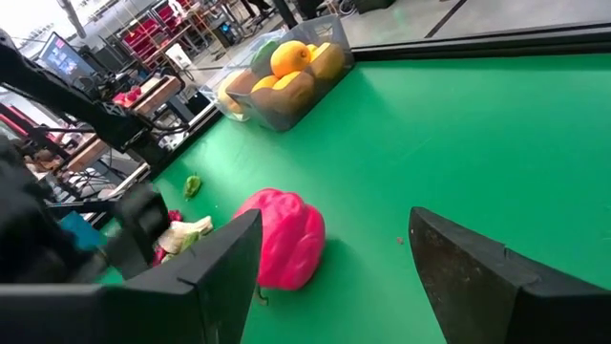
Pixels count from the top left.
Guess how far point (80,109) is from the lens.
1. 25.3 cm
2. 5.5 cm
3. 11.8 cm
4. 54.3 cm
4
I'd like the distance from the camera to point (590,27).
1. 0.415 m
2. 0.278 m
2
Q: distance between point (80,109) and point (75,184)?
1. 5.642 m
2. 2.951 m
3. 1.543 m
3
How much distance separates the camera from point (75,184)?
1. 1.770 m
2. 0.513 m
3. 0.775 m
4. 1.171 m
1
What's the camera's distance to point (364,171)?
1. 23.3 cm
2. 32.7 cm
2
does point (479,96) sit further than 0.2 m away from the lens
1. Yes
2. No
1
